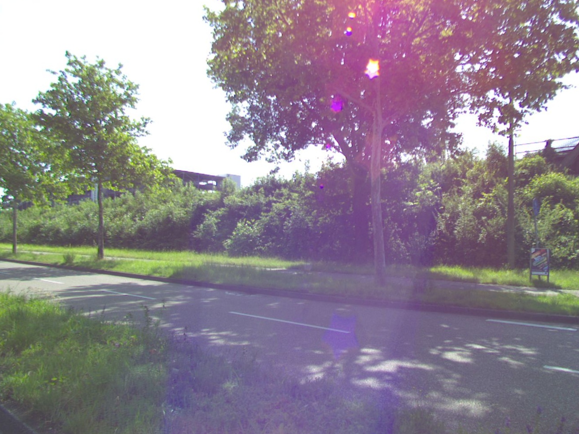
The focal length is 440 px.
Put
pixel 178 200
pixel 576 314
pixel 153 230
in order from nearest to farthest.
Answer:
pixel 576 314
pixel 153 230
pixel 178 200

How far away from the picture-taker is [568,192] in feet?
73.5

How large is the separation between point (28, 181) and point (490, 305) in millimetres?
32479

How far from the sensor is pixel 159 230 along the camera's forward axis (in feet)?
132

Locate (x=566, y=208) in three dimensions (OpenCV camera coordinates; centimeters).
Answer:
(1336, -39, 2089)

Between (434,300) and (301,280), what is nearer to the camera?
(434,300)

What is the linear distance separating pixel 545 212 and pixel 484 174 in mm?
4669

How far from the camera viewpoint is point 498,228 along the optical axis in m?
20.3

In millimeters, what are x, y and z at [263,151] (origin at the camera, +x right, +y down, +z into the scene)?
(-1613, -3931, 27844)

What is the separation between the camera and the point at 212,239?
36012 millimetres

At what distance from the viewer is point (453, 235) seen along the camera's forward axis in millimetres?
22520

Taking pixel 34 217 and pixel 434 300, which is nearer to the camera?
pixel 434 300

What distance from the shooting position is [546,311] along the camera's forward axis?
8.81 metres

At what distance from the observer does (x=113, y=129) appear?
24.3 metres

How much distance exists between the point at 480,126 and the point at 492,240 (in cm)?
742

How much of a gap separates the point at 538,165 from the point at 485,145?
320cm

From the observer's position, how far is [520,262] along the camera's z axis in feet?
62.8

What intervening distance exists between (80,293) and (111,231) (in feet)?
121

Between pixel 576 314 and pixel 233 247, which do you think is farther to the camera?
pixel 233 247

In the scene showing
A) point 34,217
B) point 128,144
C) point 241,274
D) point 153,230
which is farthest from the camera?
point 34,217

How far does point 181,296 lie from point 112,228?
38.1 m

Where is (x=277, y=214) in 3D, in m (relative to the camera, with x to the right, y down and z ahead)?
(-0.91, -0.20, 35.60)

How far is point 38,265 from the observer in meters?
25.7
